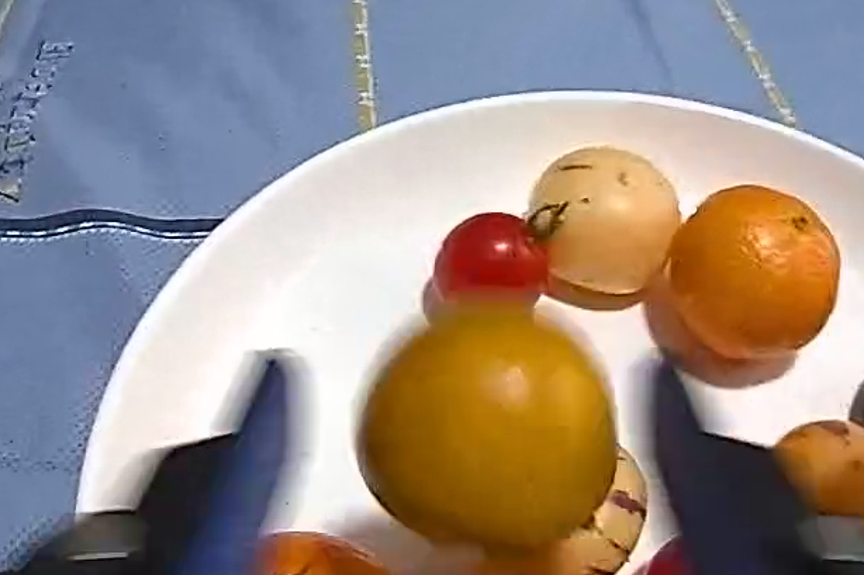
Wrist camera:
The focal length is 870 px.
- Should the camera pan left to bring the white plate @ (256, 304) to the centre of the shot? Format: JSON
- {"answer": "yes"}
- If the white plate @ (256, 304) were pushed directly away from the centre of the photo, which way would it move in the image, left or right? Format: JSON
- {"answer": "left"}
